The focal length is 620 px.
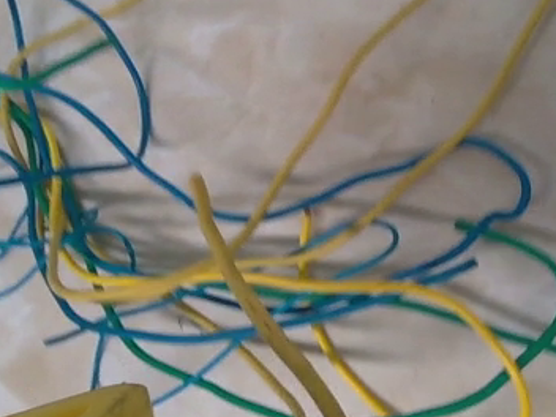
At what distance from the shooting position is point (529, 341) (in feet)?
0.582

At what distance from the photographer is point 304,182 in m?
0.215

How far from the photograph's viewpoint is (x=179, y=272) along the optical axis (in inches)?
8.90

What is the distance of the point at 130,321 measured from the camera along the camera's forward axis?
0.802 ft

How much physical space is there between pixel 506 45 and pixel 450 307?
8.4cm

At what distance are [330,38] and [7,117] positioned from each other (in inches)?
5.67

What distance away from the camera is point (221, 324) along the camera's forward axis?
22.6cm

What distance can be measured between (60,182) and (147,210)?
39 millimetres

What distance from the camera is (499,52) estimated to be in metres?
0.187

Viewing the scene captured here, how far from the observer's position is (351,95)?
20.9 centimetres

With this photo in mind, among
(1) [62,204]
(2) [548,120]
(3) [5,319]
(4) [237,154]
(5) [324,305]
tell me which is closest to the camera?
(2) [548,120]

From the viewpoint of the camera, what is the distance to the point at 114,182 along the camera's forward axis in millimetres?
252

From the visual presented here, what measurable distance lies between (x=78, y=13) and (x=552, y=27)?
0.190 m

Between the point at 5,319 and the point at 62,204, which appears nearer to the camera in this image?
the point at 62,204

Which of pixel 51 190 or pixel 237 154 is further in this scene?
pixel 51 190

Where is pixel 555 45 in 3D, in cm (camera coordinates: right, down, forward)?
(8.5, -5.0, 17.9)

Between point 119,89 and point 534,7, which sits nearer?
point 534,7

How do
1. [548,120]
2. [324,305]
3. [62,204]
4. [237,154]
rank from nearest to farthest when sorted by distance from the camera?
[548,120] < [324,305] < [237,154] < [62,204]

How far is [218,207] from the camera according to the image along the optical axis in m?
0.230

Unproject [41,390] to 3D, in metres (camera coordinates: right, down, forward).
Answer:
(-0.092, 0.071, 0.261)

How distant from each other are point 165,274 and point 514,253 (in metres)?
0.126

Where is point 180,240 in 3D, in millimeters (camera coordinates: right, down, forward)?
(-35, 12, 237)

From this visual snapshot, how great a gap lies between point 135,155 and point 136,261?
0.041m
